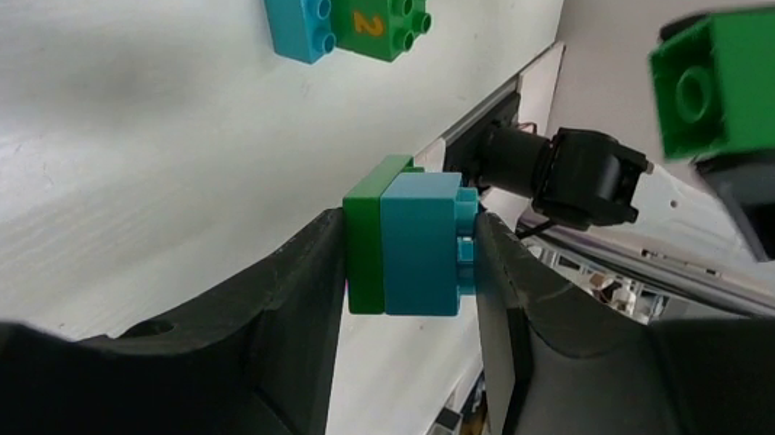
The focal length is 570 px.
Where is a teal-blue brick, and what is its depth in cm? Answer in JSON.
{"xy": [298, 6], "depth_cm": 21.8}
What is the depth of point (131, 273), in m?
0.203
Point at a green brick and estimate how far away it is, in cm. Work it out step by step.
Pixel: (726, 76)
Endpoints: (721, 13), (741, 151)
Size in the image = √((741 - 721)² + (151 - 13)²) = 139 px
Real size ≈ 3.3 cm
Distance from the camera = focal length · real size / size in the image = 570 · 3.3 / 139 = 13.5 cm
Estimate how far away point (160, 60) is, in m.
0.187
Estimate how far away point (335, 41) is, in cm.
24.1
